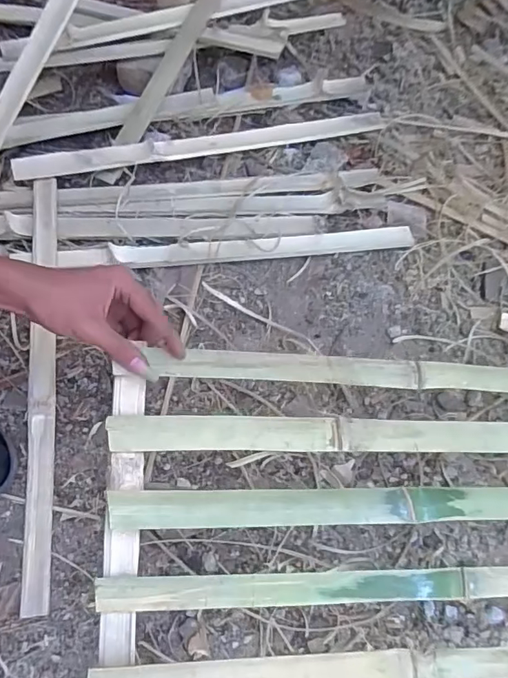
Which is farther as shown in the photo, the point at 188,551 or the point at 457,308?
the point at 457,308

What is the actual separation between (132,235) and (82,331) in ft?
0.78

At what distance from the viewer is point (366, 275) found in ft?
2.09

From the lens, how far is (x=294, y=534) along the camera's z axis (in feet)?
1.57

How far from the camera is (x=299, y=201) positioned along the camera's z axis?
658 millimetres

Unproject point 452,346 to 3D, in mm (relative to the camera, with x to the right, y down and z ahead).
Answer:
(232, 15, 616)

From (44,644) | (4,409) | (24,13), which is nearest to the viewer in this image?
(44,644)

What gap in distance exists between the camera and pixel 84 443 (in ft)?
1.61

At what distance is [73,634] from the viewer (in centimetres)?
40.5

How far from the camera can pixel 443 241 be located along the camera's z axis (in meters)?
0.67

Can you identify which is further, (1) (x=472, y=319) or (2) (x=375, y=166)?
(2) (x=375, y=166)

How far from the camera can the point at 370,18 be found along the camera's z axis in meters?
0.88

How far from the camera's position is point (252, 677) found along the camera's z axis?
329 millimetres

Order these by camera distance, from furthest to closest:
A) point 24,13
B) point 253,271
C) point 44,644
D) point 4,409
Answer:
point 24,13 → point 253,271 → point 4,409 → point 44,644

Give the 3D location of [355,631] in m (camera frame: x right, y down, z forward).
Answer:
(0.093, 0.275, 0.439)

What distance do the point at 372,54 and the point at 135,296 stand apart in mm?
638

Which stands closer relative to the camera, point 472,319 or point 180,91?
point 472,319

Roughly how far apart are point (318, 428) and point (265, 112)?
1.584ft

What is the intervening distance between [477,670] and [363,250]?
0.46m

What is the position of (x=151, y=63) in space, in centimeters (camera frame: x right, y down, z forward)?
(-14.5, -36.5, 69.4)

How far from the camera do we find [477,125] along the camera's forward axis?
0.79 meters

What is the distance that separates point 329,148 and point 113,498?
0.55 m

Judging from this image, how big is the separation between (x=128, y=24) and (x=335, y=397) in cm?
56.7
